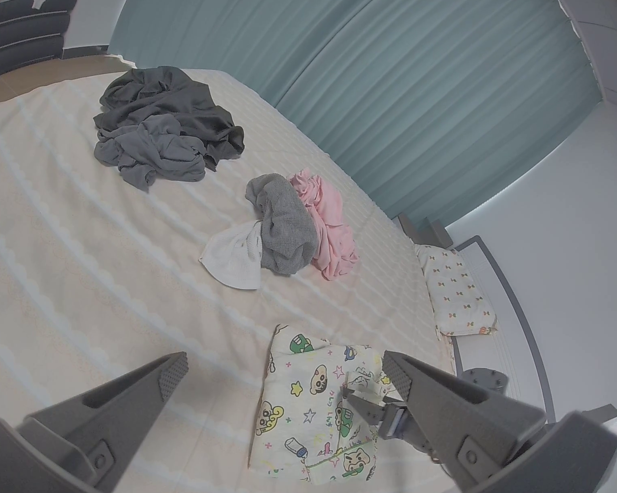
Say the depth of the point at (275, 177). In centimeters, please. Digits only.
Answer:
39.3
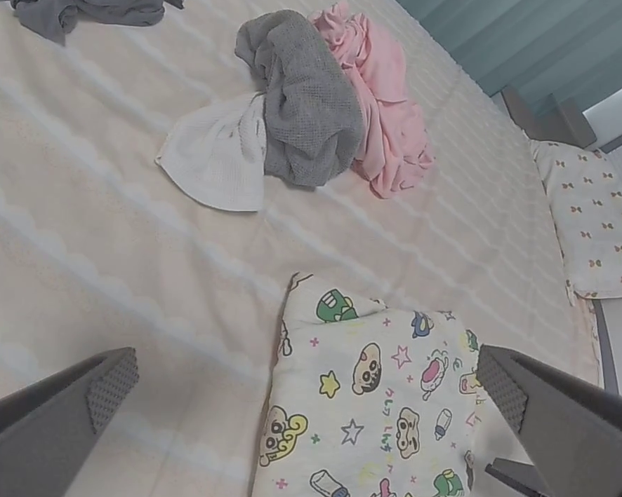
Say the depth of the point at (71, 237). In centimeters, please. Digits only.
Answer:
24.1
